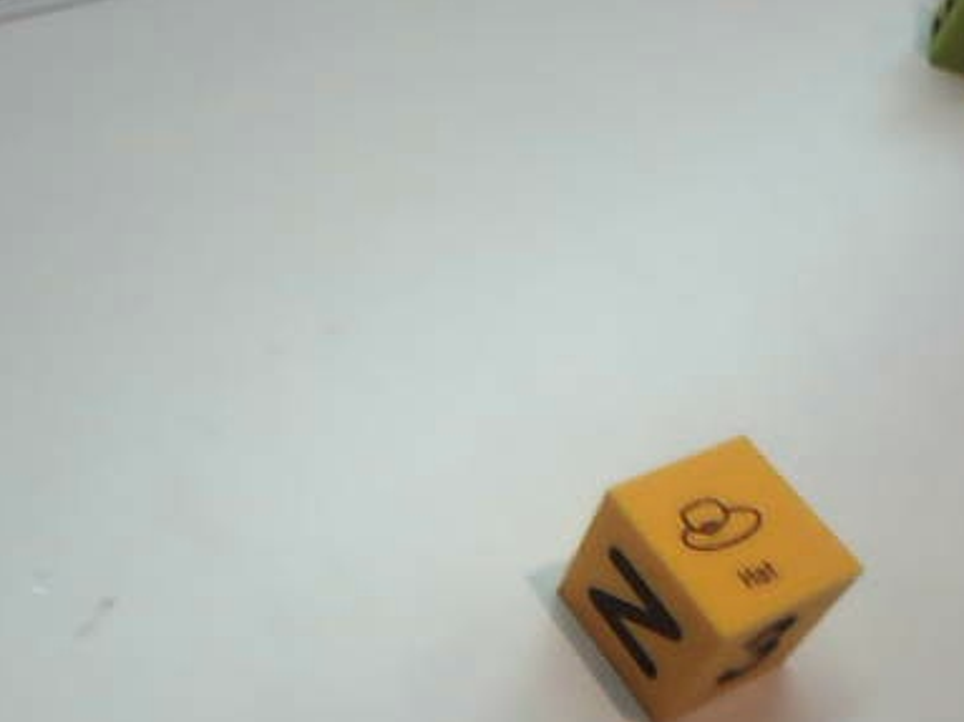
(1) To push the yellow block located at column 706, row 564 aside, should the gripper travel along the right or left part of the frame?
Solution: Right.
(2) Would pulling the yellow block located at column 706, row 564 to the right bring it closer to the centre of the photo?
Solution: No.
